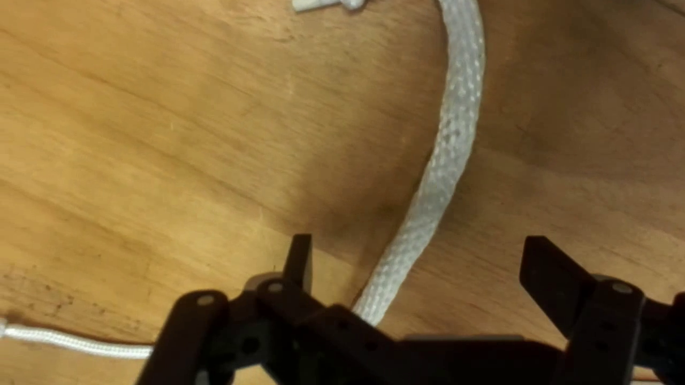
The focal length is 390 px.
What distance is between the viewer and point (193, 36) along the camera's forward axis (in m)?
0.163

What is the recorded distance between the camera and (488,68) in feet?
0.523

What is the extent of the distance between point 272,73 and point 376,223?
80 millimetres

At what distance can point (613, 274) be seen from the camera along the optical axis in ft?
0.596

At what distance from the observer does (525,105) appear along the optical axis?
16.2 centimetres

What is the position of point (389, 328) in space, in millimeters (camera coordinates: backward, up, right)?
(-198, -68, 23)

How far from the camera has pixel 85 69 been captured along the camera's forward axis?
0.558 feet

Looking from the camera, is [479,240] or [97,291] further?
[97,291]

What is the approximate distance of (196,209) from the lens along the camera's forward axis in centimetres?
18.6

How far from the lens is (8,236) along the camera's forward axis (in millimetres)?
197

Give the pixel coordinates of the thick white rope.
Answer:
(455,123)

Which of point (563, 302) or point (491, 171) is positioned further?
point (491, 171)

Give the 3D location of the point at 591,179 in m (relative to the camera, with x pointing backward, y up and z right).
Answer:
(-0.170, 0.006, 0.107)

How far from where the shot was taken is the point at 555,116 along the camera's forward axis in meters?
0.163

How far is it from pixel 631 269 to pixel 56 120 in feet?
0.887

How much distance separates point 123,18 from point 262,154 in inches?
3.11

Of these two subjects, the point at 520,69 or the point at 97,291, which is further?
the point at 97,291

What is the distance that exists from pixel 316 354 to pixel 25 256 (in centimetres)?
19.0
